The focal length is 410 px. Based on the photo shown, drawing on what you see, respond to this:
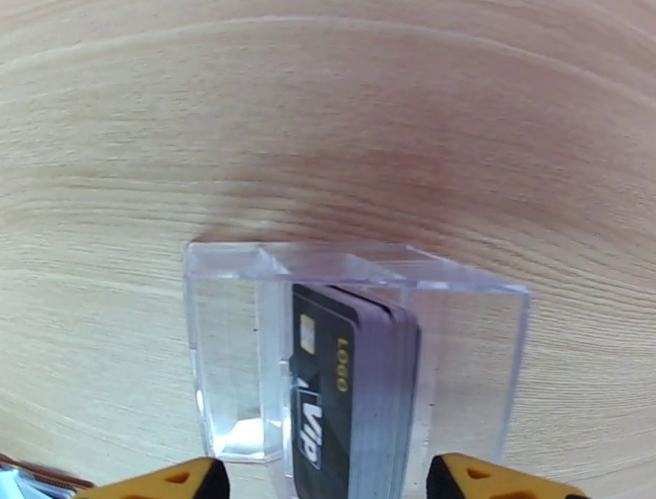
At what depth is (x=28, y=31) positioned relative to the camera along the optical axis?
15.0 cm

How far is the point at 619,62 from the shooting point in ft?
0.476

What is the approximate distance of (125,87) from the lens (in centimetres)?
15.5

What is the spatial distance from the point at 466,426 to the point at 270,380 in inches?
3.76

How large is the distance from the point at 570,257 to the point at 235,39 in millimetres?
176

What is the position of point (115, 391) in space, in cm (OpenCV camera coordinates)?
(-10.8, 7.0, 17.4)

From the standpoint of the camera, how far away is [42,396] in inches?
7.01

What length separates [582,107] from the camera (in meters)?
0.150

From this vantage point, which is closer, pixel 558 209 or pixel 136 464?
pixel 558 209

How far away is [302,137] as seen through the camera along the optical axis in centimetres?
15.7

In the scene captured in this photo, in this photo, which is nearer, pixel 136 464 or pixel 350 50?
pixel 350 50

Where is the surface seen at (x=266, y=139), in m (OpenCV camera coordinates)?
(-0.024, -0.044, 0.157)

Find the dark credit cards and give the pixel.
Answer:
(348,407)

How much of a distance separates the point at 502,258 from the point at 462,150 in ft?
0.158

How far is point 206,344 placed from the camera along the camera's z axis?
0.554ft

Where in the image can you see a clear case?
(230, 359)

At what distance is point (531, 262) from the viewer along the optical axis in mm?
160

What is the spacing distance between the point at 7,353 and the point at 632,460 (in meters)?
0.403
